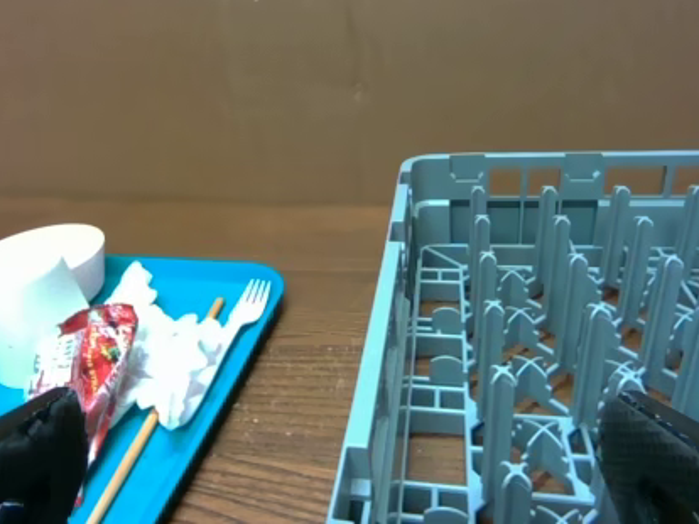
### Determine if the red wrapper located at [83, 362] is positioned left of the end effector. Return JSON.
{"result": true}

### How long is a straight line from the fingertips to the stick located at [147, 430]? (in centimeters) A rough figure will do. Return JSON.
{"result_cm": 29}

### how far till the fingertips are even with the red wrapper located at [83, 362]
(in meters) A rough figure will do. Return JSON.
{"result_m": 0.21}

